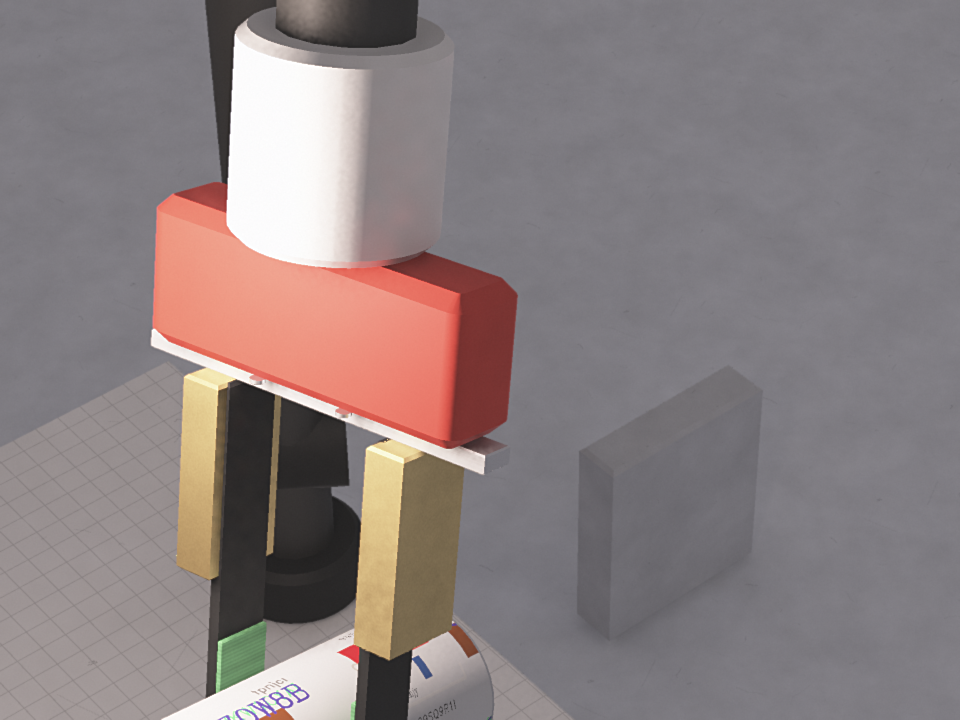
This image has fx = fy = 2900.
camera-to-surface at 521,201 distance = 3.10m.
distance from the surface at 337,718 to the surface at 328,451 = 0.51m.
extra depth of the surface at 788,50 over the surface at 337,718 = 2.43m.
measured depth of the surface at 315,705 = 0.88m.
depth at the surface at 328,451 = 1.39m.
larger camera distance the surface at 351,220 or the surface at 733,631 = The surface at 733,631.
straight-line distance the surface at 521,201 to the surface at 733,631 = 0.66m.
